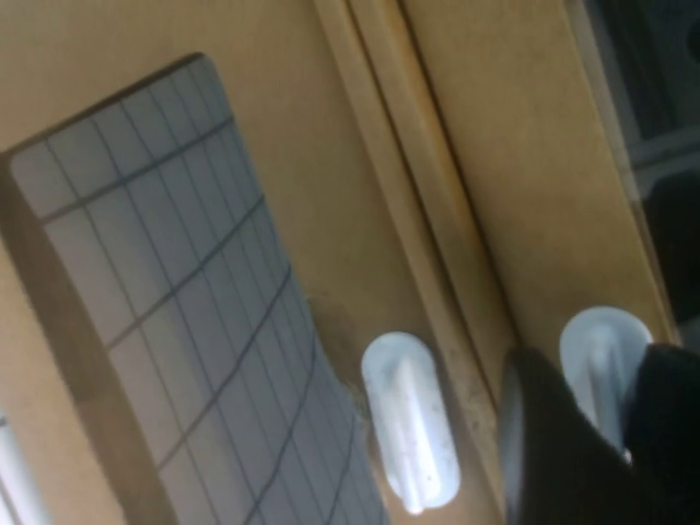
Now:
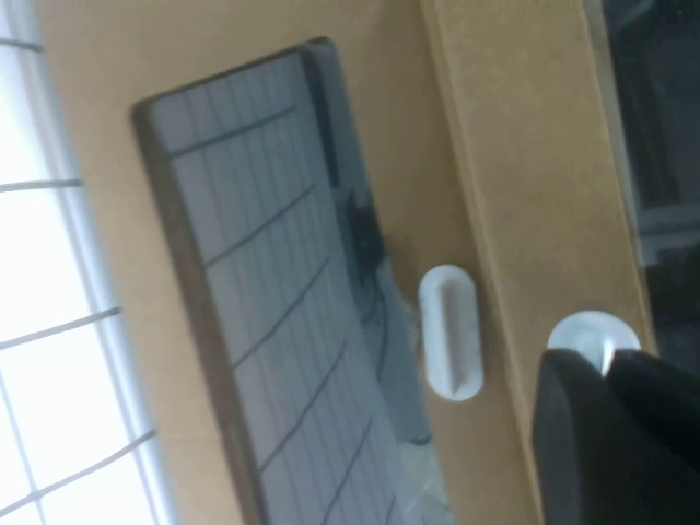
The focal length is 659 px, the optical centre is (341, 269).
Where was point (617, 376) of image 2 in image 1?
on the gripper
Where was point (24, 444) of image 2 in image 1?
out of view
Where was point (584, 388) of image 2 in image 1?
on the gripper
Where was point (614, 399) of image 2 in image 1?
on the gripper
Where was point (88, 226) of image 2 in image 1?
out of view
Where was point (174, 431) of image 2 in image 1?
out of view
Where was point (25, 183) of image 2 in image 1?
out of view
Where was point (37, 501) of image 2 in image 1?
out of view
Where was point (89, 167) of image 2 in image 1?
out of view
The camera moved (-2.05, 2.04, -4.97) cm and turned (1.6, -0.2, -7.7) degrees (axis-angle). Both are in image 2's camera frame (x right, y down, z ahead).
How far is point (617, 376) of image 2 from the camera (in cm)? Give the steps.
Same point in image 1: it moves with the camera, so can't triangulate
Estimated depth ≈ 9.6 cm
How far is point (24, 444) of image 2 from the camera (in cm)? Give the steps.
Same point in image 1: out of view, so can't triangulate
Estimated depth ≈ 21.4 cm
